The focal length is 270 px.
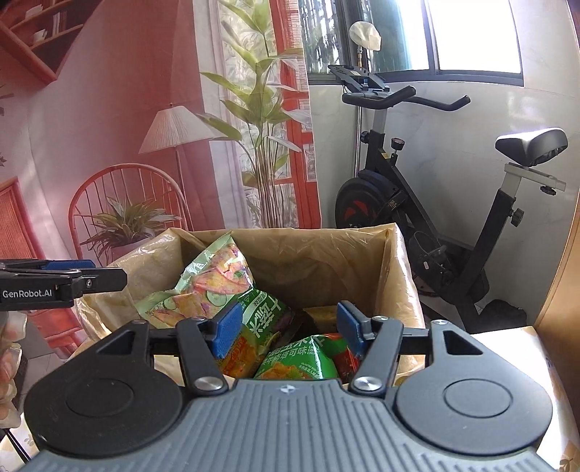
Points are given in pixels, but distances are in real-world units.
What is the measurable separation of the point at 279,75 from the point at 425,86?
64.7 cm

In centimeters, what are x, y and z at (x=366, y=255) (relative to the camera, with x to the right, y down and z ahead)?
(8.4, 1.7, 28.1)

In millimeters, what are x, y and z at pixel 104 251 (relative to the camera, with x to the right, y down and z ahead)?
(-584, 35, 720)

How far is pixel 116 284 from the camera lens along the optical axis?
0.567 feet

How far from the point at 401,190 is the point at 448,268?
1.139 ft

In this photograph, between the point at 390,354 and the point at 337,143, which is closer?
the point at 390,354

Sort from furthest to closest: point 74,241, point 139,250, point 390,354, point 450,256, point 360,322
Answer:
point 450,256 → point 74,241 → point 139,250 → point 360,322 → point 390,354

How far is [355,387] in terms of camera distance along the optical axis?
0.185 feet

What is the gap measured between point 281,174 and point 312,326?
0.715 meters

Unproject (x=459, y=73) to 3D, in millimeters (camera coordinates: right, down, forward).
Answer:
(765, -740, 854)

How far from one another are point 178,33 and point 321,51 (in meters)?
0.982

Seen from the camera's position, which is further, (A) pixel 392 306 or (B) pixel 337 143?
(B) pixel 337 143

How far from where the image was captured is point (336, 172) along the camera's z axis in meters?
1.406

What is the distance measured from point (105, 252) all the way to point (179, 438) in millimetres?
886

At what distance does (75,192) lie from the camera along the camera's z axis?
0.614m

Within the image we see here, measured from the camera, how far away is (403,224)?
100.6cm

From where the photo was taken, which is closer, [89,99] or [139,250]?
[139,250]

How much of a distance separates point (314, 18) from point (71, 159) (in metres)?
1.425

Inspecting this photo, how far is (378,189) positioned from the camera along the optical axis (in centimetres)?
105.6

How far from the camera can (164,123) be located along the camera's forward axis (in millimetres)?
686

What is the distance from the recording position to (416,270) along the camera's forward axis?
758mm

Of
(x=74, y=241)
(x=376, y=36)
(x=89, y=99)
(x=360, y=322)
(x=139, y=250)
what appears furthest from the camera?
(x=376, y=36)

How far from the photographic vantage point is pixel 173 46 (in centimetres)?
60.1
